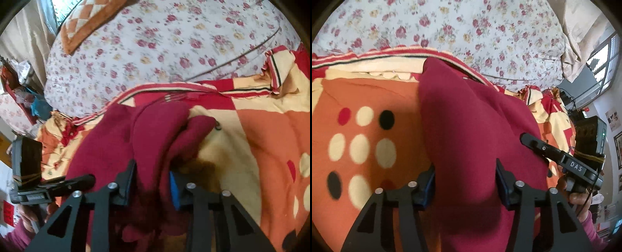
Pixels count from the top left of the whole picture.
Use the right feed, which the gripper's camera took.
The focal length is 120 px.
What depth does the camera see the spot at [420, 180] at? Roughly 80 mm from the viewpoint.
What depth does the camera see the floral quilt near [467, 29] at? Roughly 226 mm from the viewpoint.
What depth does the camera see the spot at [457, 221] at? Roughly 69 mm from the viewpoint.
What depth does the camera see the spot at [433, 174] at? Roughly 89 mm from the viewpoint.
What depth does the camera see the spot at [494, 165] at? Roughly 98 mm from the viewpoint.
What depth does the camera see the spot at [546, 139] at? Roughly 369 mm from the viewpoint.
